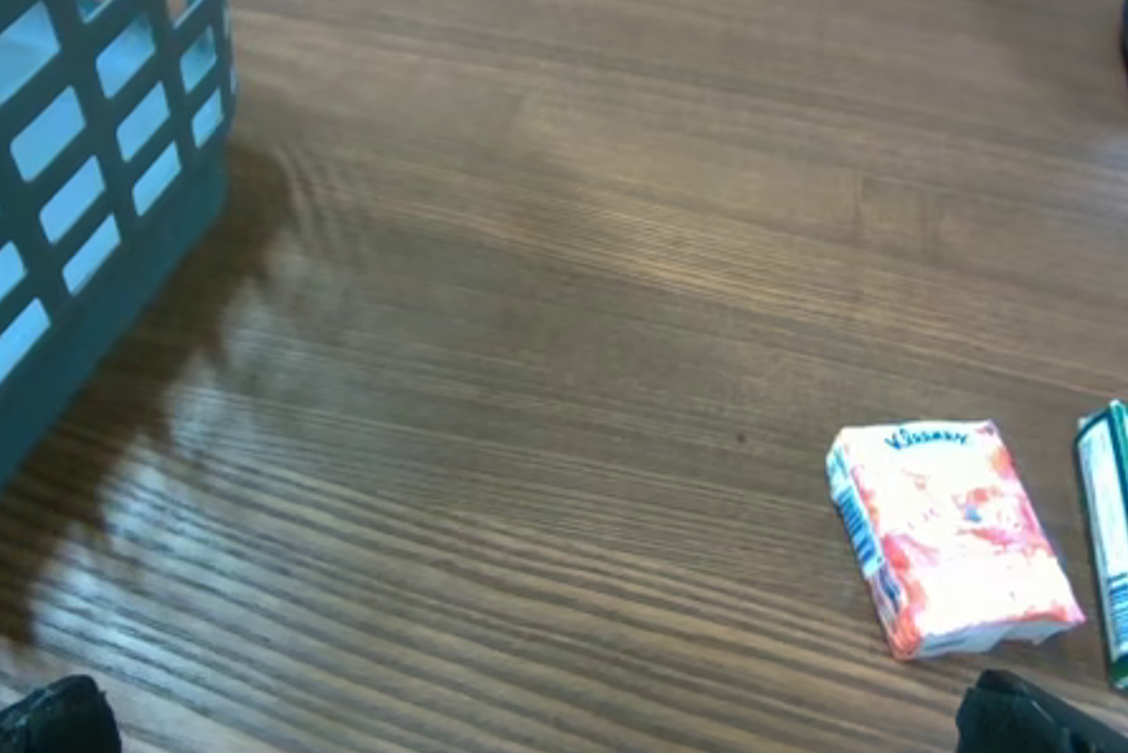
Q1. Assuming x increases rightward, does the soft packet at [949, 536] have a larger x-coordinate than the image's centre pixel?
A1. Yes

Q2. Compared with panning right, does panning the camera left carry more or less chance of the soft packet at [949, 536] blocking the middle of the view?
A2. Less

